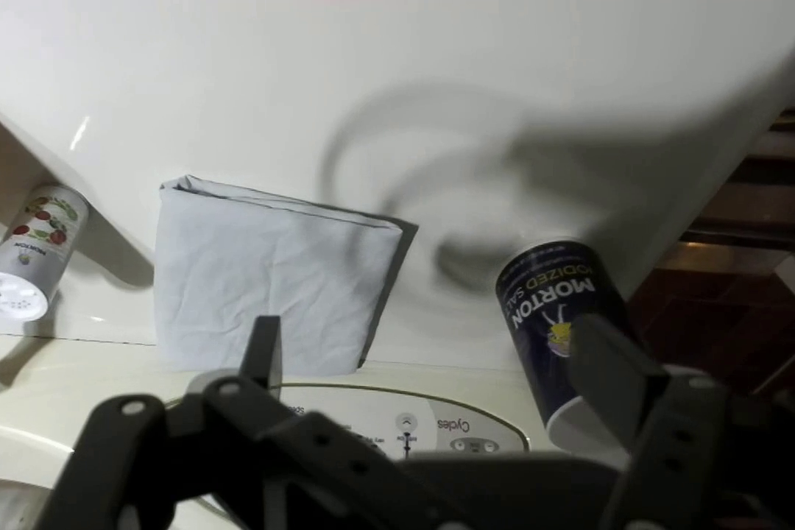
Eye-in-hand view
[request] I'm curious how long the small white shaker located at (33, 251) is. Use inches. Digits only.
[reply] 3.7
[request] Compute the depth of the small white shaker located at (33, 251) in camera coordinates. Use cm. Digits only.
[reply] 32.2
